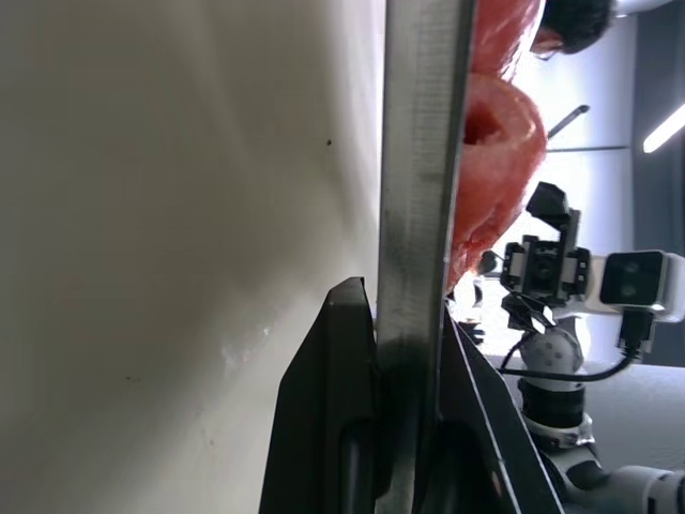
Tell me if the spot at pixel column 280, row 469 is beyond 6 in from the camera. no
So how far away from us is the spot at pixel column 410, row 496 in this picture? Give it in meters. approx. 0.066 m
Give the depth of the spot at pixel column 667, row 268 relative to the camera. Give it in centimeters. approx. 26.8 cm
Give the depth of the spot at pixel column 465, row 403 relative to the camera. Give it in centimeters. approx. 6.4 cm
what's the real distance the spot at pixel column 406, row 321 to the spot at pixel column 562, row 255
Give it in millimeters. approx. 283 mm
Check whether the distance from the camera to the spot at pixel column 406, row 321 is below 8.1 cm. yes
